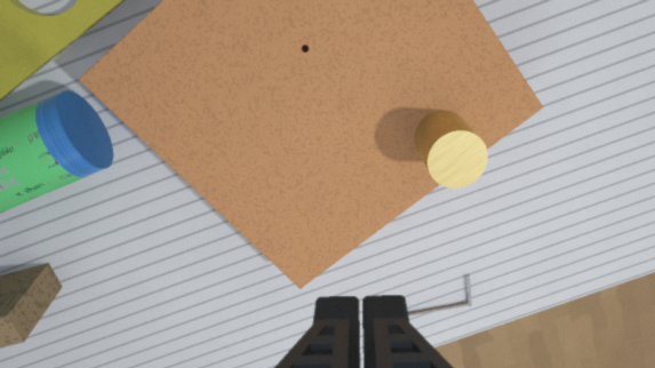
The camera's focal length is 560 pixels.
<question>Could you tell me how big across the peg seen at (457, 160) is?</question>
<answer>0.04 m</answer>
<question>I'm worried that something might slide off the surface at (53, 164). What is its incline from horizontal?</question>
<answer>15°</answer>
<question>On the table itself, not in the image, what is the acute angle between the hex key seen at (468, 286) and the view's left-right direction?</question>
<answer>10°</answer>
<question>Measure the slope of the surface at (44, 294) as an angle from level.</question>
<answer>90°</answer>
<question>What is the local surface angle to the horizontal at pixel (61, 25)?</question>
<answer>0°</answer>
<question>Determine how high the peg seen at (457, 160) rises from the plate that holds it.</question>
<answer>0.04 m</answer>
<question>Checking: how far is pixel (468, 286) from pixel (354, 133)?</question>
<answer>0.18 m</answer>
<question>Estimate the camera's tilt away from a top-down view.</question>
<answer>23°</answer>
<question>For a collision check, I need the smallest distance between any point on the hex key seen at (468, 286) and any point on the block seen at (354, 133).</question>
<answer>0.09 m</answer>
